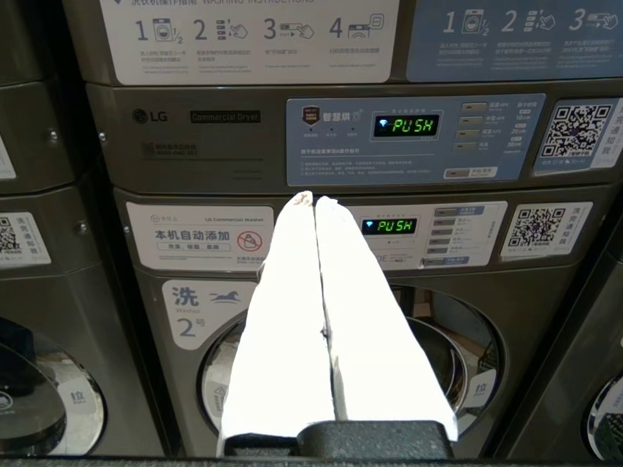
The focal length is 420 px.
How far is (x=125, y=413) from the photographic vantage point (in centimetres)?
78.7

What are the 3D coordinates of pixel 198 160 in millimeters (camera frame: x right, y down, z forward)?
(-132, -85, 482)

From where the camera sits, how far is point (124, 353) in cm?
70.3

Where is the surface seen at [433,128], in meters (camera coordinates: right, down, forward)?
(0.132, -0.116, 0.483)

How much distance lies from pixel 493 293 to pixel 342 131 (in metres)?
0.354

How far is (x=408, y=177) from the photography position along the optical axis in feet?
1.686

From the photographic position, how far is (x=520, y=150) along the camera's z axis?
51.3 centimetres

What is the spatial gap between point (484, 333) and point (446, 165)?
0.334 metres

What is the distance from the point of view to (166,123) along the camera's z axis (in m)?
0.455

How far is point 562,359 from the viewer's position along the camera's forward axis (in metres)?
0.774

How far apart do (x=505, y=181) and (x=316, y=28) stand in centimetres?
29.2

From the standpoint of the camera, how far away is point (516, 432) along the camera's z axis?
91.6cm

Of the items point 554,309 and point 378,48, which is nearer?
point 378,48

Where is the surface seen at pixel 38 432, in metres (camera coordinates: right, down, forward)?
(-0.543, 0.397, 0.792)

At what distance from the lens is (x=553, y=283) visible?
657mm

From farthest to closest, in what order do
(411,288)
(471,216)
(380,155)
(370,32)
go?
(411,288), (471,216), (380,155), (370,32)

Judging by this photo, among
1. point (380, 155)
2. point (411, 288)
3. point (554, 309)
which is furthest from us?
point (554, 309)

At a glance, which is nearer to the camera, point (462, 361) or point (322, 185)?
point (322, 185)

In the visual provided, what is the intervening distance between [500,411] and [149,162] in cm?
79.1

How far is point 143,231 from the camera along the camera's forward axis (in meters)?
0.541

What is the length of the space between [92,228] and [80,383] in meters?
0.326

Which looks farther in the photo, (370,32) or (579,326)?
(579,326)

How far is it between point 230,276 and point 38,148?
287 millimetres
